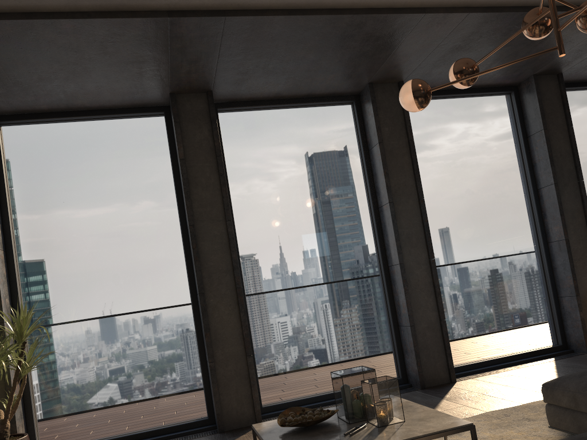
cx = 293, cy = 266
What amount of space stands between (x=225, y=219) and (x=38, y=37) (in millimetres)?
1935

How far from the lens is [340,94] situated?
202 inches

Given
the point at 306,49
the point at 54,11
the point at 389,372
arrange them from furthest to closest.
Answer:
the point at 389,372 > the point at 306,49 > the point at 54,11

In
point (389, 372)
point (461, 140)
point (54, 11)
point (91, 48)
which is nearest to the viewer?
point (54, 11)

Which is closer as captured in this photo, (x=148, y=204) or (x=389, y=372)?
(x=148, y=204)

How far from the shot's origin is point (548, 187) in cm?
544

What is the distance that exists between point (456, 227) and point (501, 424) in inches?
101

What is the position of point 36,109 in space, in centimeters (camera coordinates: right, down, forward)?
(-224, -137, 441)

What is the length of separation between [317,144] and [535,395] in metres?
3.00

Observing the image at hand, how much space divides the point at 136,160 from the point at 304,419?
3015 millimetres

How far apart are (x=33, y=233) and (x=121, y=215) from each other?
2.46ft

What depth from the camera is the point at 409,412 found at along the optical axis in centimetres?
275

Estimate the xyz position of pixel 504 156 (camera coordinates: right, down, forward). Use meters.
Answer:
(2.33, -1.22, 5.59)

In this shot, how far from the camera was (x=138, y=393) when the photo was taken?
14.7 feet

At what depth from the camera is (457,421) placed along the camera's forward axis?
2.44m

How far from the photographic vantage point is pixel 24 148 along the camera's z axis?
445 cm

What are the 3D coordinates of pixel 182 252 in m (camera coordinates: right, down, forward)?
(-1.02, -0.12, 4.68)

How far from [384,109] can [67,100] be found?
9.56ft

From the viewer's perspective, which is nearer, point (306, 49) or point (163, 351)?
point (306, 49)

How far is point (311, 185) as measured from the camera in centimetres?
504

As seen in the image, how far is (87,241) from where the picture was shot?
4.50 meters

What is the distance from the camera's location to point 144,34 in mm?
3531
